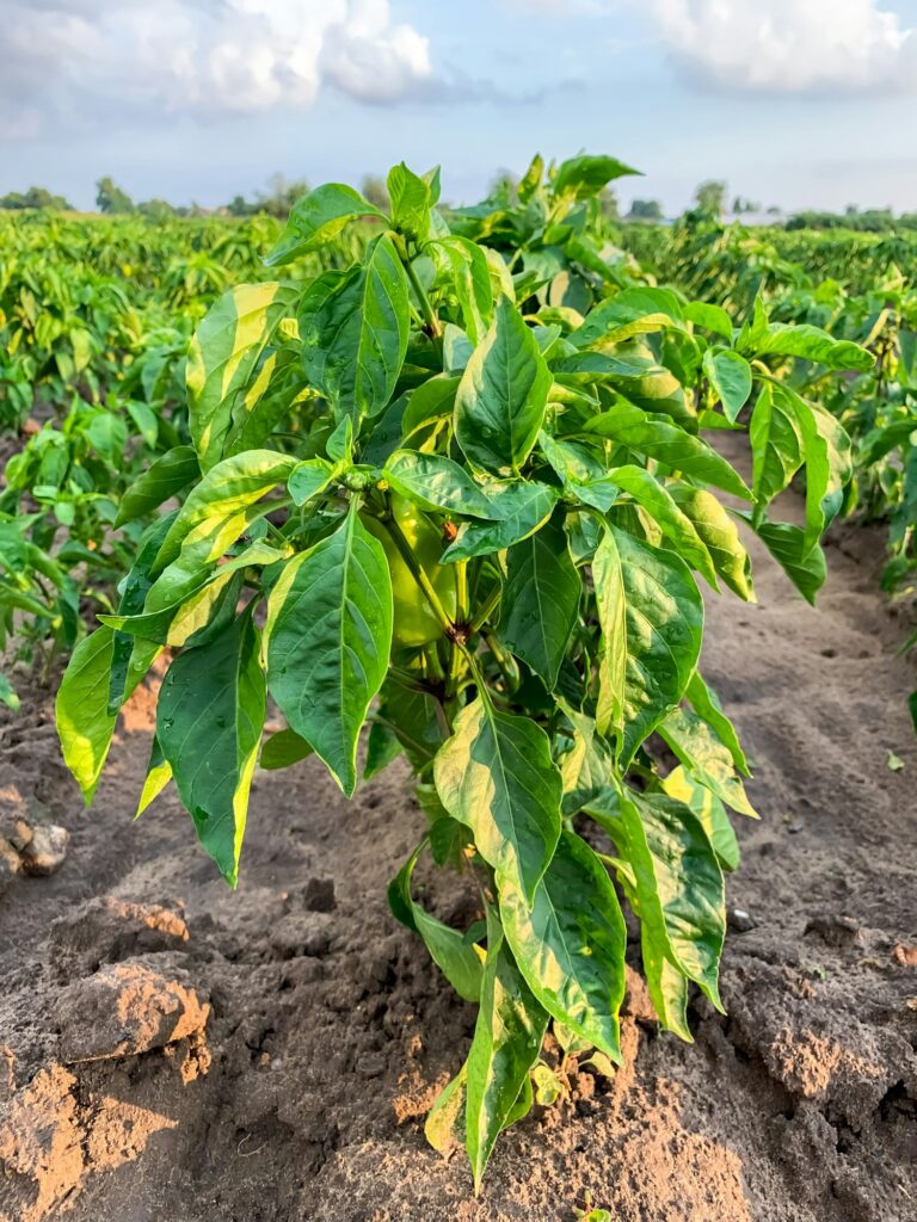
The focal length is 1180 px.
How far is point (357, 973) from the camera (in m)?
0.77
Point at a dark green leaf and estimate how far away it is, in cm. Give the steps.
Position in the image: (330, 641)
Edges: (345, 792), (352, 501)
Size in pixels = sqrt((352 - 345)^2 + (792 - 501)^2) = 291 px
Actual size: about 11.1 cm
Distance from the camera = focal length * actual size / size in pixels = 1180 * 11.1 / 291 = 45.0 cm
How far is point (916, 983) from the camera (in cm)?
73.5
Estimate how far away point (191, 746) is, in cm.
49.9
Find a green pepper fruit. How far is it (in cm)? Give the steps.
Position in the image: (405, 580)
Edges: (402, 497), (426, 645)
Size in pixels = sqrt((426 - 402)^2 + (645 - 497)^2) = 150 px
Actual size: about 6.9 cm
Distance from the camera = focal length * actual size / size in pixels = 1180 * 6.9 / 150 = 54.3 cm
